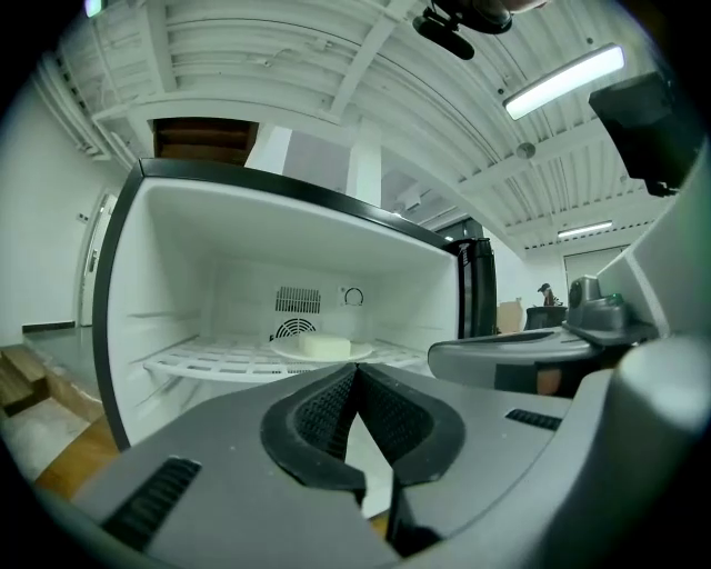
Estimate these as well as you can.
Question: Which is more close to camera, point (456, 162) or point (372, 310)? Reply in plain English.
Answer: Of the two, point (456, 162) and point (372, 310), the one nearest the camera is point (372, 310).

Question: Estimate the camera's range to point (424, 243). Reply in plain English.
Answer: Relative to the camera, point (424, 243) sits at a depth of 0.20 m.

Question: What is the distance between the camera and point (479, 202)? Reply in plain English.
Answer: Point (479, 202) lies at roughly 2.91 m from the camera.

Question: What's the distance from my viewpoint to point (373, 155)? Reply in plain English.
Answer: Point (373, 155) lies at roughly 1.67 m from the camera.

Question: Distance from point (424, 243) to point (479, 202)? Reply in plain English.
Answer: The distance separating point (479, 202) and point (424, 243) is roughly 4.05 m.

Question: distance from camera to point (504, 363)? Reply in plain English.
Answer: The distance between the camera and point (504, 363) comes out to 0.07 m.

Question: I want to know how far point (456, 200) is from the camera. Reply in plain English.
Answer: Measured from the camera, point (456, 200) is 2.75 m away.

